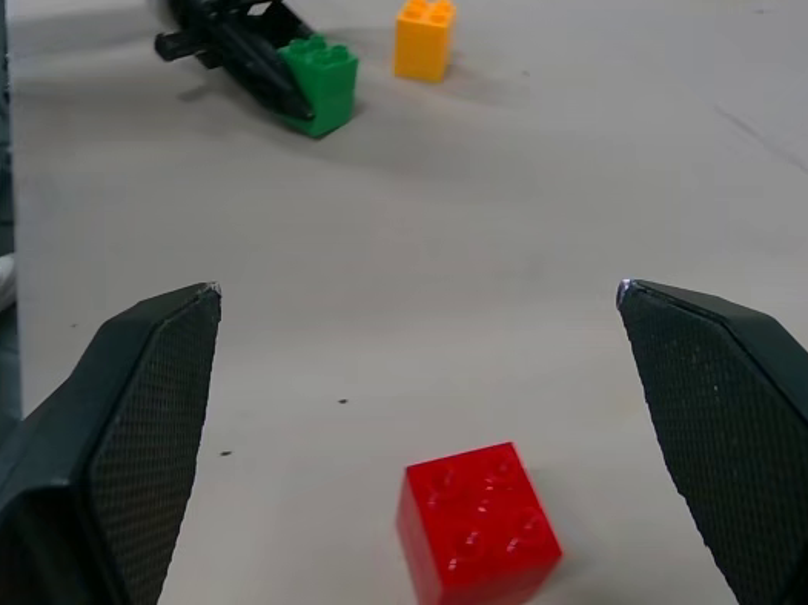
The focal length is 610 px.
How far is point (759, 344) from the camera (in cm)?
7.1
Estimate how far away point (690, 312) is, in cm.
8.1
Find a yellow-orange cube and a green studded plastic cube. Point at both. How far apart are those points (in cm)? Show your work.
Yellow-orange cube: at (423, 40), depth: about 35.4 cm
Green studded plastic cube: at (324, 68), depth: about 30.3 cm
Offset in the image plane: about 6.1 cm
Depth offset = 35.4 - 30.3 = 5.1 cm
Straight-line distance = sqrt(offset in the image plane^2 + depth offset^2) = sqrt(6.1^2 + 5.1^2) = 8.0 cm
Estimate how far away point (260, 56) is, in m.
0.311
